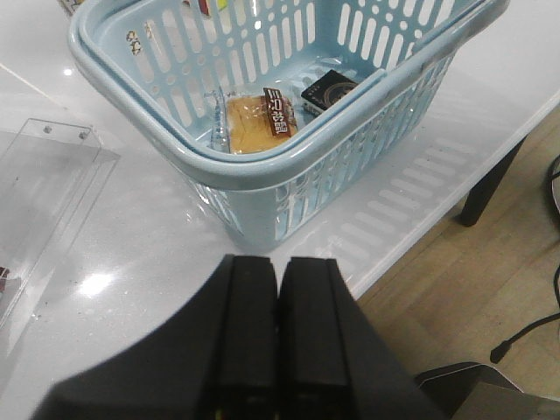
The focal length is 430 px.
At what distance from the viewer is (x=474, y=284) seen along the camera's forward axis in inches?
46.95

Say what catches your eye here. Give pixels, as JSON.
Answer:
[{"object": "clear acrylic stand", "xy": [45, 193]}]

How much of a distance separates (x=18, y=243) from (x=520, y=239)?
1268 mm

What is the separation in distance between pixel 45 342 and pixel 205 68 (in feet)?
0.975

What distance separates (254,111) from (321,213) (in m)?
0.126

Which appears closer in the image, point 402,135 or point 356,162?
point 356,162

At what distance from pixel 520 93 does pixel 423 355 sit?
2.648 feet

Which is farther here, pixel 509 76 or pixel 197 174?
pixel 509 76

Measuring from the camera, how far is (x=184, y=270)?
413 mm

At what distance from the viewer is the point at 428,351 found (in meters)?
1.113

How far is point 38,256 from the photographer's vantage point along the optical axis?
0.427 meters

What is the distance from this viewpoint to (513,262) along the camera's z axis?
4.009ft

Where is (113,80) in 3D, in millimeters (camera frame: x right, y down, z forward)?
(-114, -75, 293)

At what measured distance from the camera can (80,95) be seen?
0.546 metres

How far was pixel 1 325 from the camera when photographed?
391 millimetres

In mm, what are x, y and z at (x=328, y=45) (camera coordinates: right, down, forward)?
(60, -183, 542)

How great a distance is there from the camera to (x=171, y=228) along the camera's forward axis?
1.435 ft

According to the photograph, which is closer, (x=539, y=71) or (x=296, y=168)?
(x=296, y=168)
